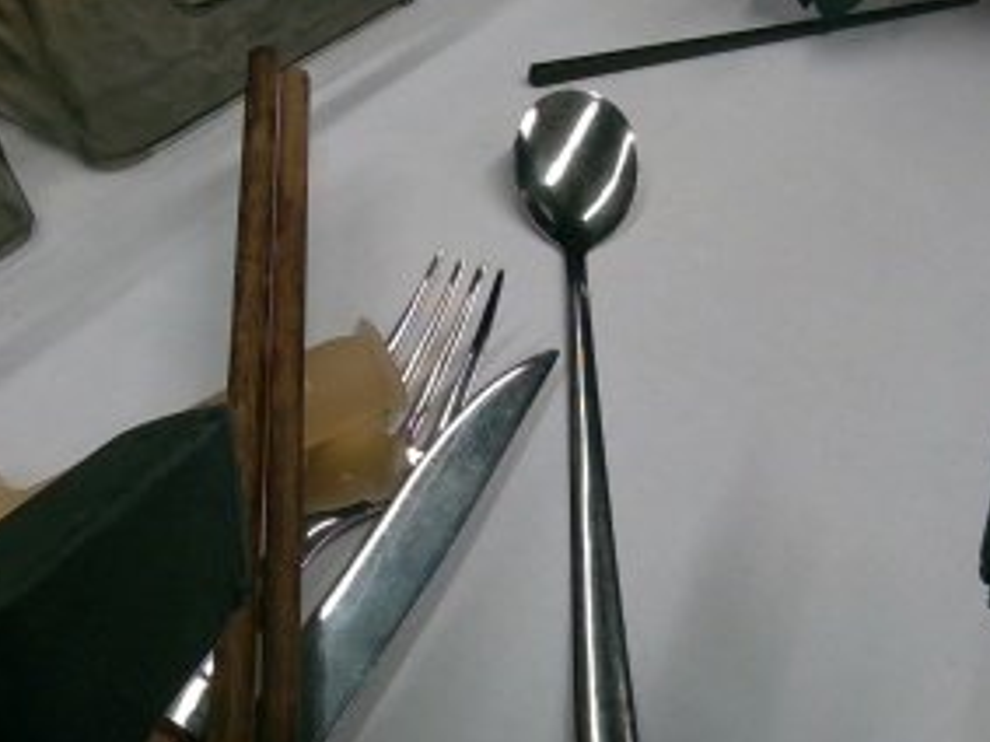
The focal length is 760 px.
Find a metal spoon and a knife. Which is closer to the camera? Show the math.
Metal spoon: pixel (575, 141), depth ~ 21.2 cm
Knife: pixel (358, 617), depth ~ 13.3 cm
Comparison: 13.3 < 21.2
Answer: knife
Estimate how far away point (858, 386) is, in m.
0.188
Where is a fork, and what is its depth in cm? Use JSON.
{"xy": [435, 404], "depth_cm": 16.8}
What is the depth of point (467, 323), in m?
0.185
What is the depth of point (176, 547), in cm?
7.1
